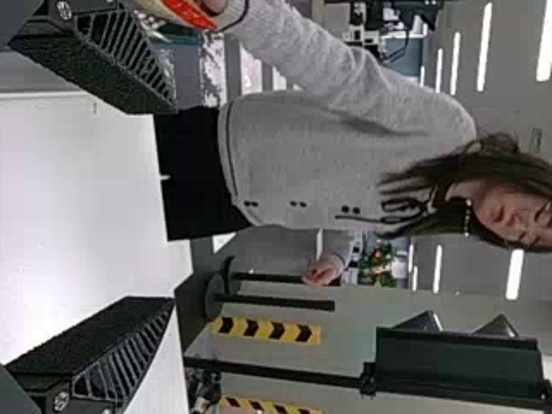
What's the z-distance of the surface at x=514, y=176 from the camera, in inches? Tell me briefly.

From the lens, the surface at x=514, y=176 is about 28.3 in away.

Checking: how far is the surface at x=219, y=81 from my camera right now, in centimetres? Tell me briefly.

The surface at x=219, y=81 lies at roughly 272.8 cm from the camera.

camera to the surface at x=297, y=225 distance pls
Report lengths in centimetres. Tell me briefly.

Along the camera's viewing axis, the surface at x=297, y=225 is 97.5 cm out.

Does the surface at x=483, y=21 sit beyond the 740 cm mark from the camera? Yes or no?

No

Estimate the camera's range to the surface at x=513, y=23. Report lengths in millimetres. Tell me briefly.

From where the picture was taken, the surface at x=513, y=23 is about 4286 mm away.

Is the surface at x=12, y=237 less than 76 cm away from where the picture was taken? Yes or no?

Yes

